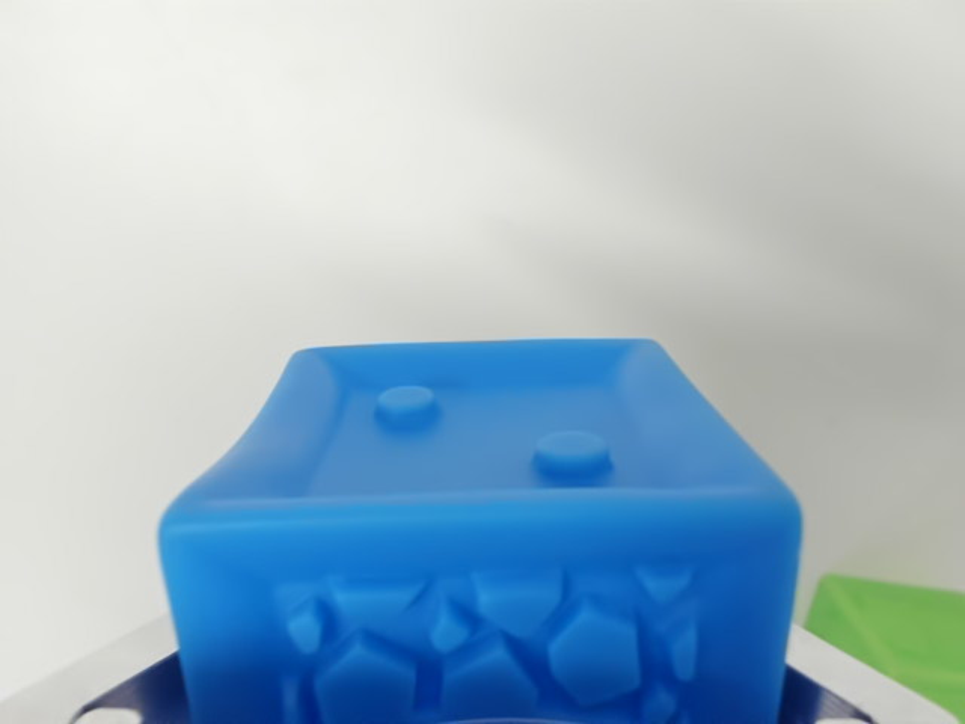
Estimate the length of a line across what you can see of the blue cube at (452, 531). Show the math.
True size ≈ 5.8 cm
Endpoints: (162, 531), (799, 531)
Size in pixels = 799 - 162 = 637 px
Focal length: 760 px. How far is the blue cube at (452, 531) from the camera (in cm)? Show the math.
Distance = focal length × true size / size in pixels = 760 × 5.8 / 637 = 6.9 cm
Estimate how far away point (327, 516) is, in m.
0.069
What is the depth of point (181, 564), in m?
0.069
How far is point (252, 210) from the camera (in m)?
0.242
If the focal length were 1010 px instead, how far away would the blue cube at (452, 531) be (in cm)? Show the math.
Distance = focal length × true size / size in pixels = 1010 × 5.8 / 637 = 9.2 cm
